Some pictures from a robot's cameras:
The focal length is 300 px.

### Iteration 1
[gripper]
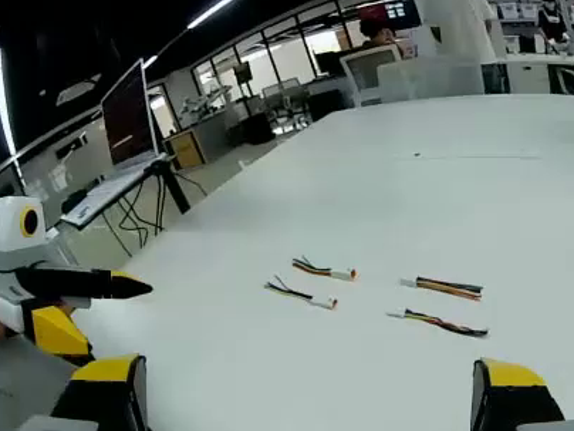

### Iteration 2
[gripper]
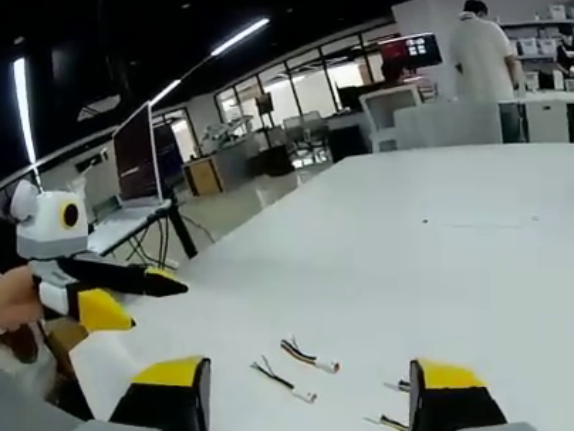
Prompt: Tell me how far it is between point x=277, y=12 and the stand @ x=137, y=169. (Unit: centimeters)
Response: 434.3 cm

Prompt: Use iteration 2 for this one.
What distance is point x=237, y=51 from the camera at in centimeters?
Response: 505.8 cm

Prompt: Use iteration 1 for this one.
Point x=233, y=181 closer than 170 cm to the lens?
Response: yes

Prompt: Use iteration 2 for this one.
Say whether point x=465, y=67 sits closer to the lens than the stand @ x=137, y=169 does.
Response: no

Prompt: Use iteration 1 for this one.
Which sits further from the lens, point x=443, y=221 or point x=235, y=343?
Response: point x=443, y=221

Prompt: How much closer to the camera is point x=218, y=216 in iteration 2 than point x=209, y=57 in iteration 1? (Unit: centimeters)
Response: 149.9 cm

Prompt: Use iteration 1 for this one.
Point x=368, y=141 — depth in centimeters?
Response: 73.1 cm

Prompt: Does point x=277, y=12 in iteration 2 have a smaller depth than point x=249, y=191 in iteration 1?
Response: no

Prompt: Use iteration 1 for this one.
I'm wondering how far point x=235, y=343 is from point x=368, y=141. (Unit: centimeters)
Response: 60.4 cm

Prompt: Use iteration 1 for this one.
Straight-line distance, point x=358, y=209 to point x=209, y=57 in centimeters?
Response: 603.1 cm

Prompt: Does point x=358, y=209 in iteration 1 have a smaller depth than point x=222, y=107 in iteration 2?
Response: yes

